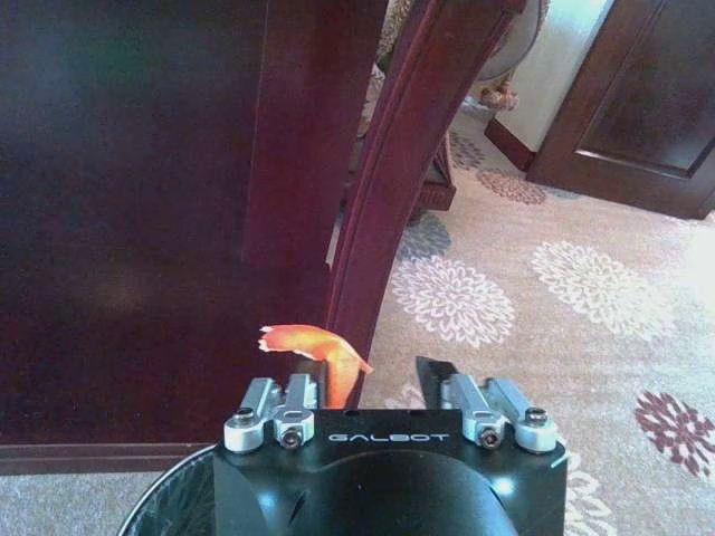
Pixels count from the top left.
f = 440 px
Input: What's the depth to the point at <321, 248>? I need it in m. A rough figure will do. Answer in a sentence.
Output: The distance from the camera to the point at <321, 248> comes out to 0.94 m.
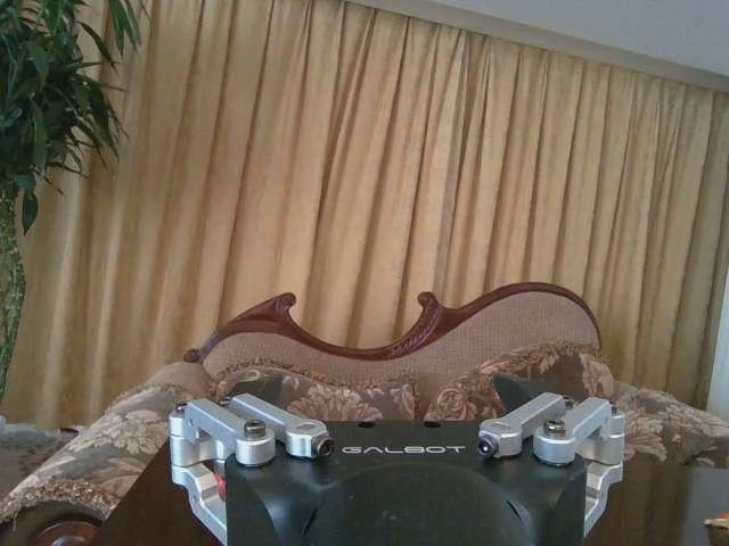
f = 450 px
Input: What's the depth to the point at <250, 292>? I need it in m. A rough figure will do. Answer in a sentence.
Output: The distance from the camera to the point at <250, 292> comes out to 2.24 m.
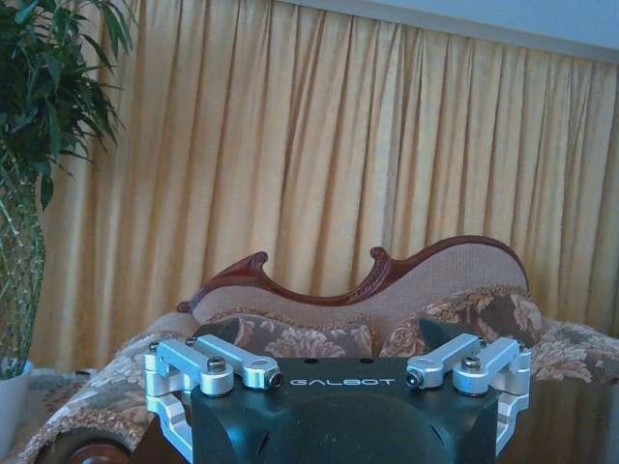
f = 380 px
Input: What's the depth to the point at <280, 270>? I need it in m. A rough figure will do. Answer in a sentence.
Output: The distance from the camera to the point at <280, 270> comes out to 2.31 m.
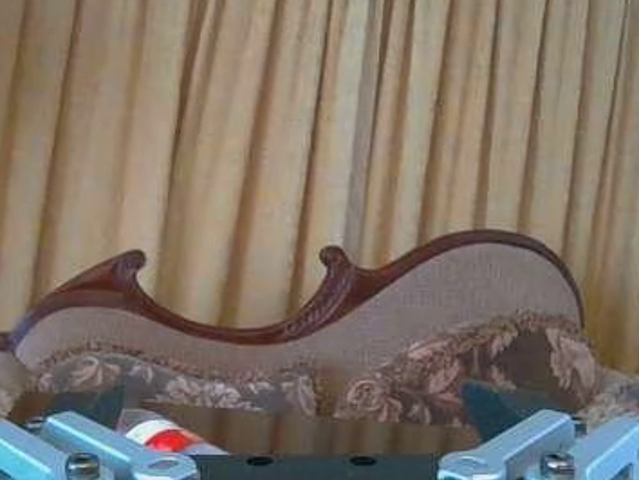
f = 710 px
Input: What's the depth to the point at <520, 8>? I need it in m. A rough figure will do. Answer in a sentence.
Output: The distance from the camera to the point at <520, 8> comes out to 2.77 m.
